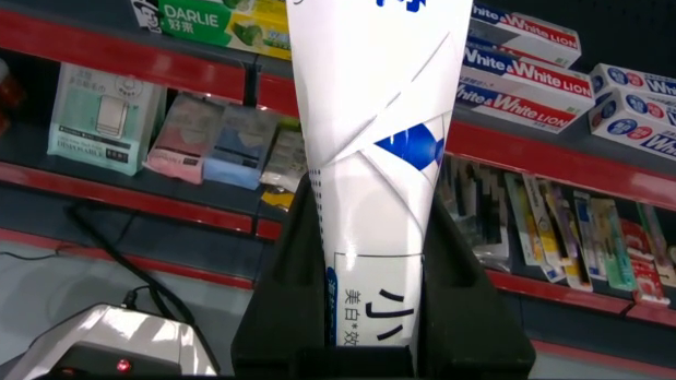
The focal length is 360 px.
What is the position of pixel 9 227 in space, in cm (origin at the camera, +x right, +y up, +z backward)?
(-93.7, -10.6, -98.2)

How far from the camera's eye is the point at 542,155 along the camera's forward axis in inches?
16.25

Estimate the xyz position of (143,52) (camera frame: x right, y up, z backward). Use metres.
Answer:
(-0.205, 0.143, -0.367)

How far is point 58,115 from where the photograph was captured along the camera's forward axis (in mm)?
674

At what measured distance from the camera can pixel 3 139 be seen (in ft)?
2.31

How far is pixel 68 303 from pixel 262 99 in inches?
40.21

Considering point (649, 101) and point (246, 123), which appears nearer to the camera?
point (649, 101)

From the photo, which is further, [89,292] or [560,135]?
[89,292]

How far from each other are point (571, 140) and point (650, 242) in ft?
2.34

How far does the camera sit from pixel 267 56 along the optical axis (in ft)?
1.25

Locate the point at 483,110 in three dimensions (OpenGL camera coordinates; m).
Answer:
(0.158, 0.086, -0.399)

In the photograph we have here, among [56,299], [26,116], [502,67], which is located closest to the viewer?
[502,67]

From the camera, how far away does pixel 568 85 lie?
37.3cm

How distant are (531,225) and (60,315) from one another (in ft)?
4.18

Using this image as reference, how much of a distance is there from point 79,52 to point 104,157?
38.8 centimetres

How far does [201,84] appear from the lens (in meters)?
0.38

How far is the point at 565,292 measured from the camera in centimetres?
80.3

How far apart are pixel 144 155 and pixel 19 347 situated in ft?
2.35

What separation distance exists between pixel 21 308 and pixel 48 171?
564 millimetres

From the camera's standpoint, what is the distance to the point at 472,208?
0.78 meters

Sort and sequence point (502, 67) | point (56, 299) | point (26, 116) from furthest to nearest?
point (56, 299) → point (26, 116) → point (502, 67)

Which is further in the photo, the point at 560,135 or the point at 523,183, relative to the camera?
the point at 523,183

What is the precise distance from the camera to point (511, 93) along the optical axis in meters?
0.38
